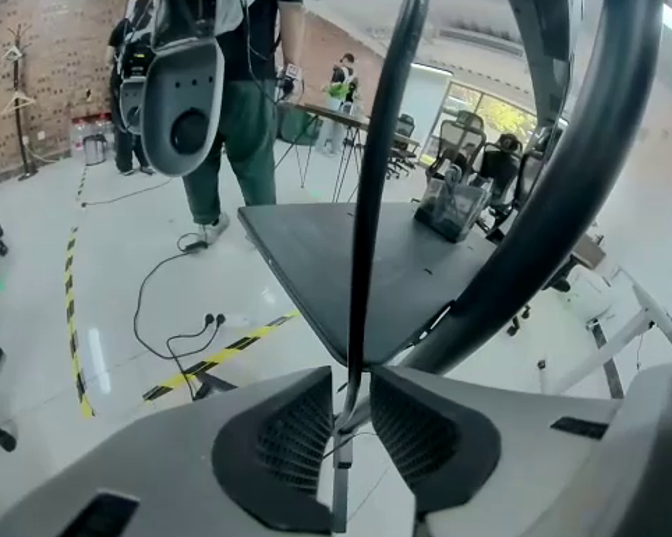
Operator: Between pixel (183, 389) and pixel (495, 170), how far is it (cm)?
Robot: 294.0 cm
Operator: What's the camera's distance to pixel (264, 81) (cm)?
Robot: 65.5 cm
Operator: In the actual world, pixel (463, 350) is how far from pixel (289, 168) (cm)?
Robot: 257.4 cm
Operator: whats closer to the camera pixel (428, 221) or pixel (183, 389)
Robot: pixel (428, 221)
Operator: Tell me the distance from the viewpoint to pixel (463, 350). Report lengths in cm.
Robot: 19.1 cm
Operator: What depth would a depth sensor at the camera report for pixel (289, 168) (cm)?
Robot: 231.9 cm
